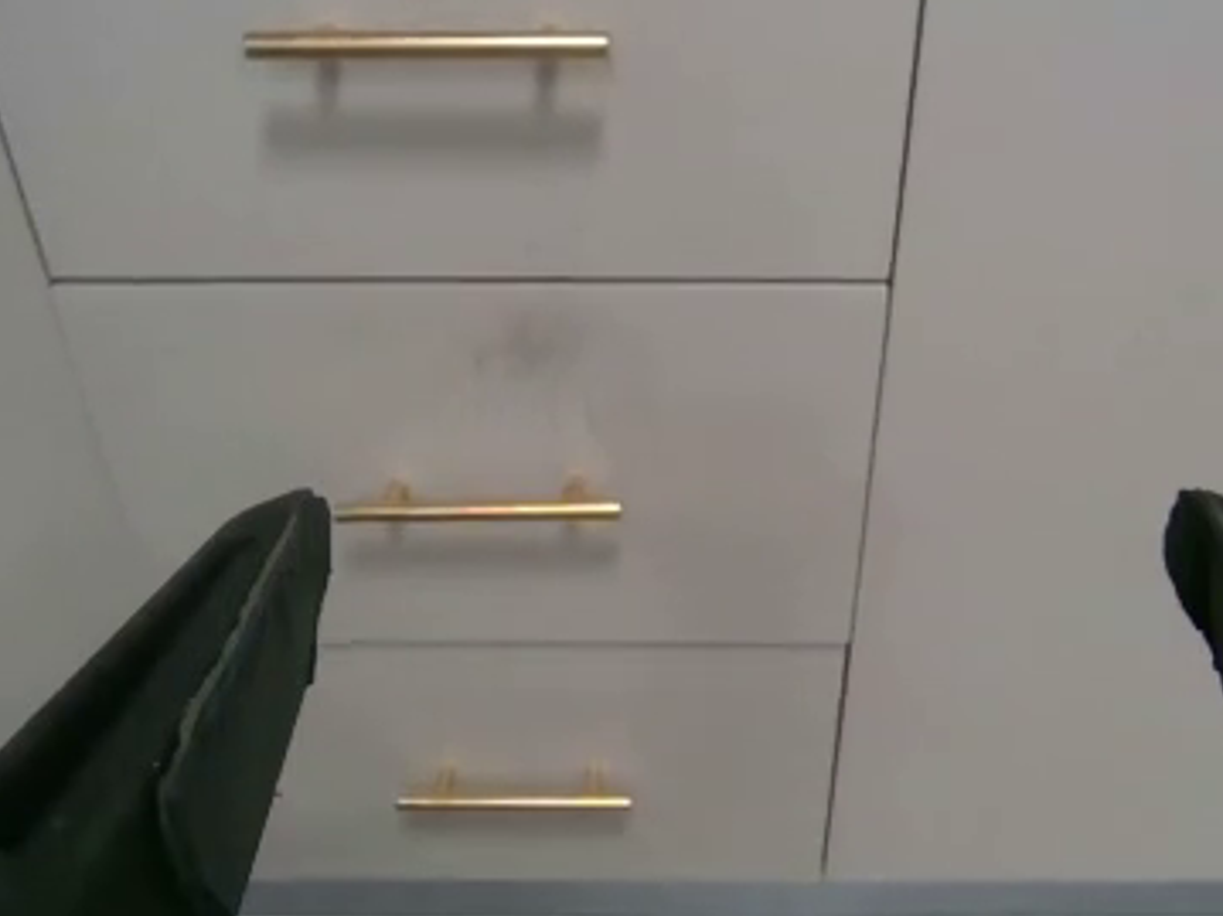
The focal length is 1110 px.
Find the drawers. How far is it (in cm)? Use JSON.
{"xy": [441, 379], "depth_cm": 55.1}
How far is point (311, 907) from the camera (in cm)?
86.8
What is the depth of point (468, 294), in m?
0.525
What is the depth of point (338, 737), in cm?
70.2
